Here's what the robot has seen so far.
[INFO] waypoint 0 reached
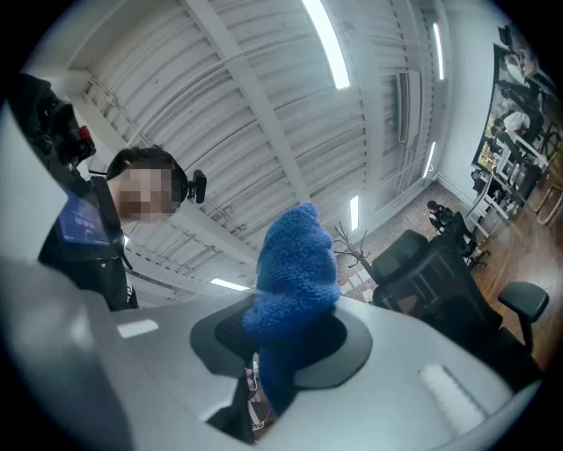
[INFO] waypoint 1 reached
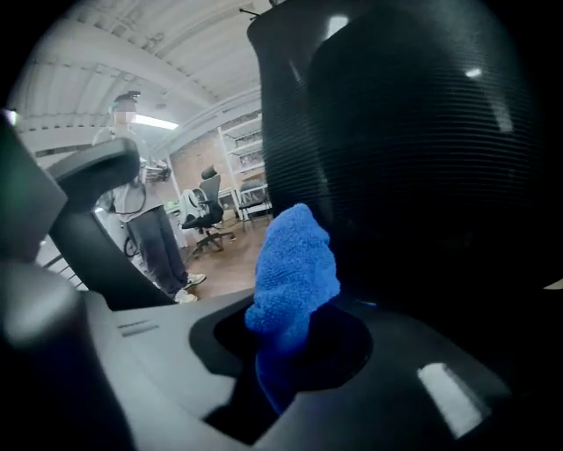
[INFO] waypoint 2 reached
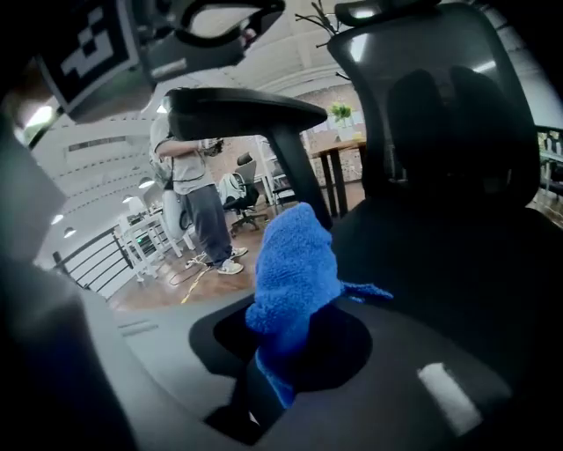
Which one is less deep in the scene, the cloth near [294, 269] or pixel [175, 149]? cloth near [294, 269]
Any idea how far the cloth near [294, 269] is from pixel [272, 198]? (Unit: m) 2.73
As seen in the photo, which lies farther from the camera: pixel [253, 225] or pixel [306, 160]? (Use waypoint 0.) pixel [253, 225]
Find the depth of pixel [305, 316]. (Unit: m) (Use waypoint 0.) 0.07
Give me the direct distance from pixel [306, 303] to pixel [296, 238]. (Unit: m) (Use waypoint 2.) 0.04
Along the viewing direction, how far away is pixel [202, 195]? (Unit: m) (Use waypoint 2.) 0.86
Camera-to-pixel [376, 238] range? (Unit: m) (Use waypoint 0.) 3.11
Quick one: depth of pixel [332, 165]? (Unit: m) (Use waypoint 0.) 2.08
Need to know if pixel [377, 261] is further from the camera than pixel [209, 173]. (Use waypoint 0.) no
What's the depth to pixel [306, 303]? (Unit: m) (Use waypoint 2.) 0.07
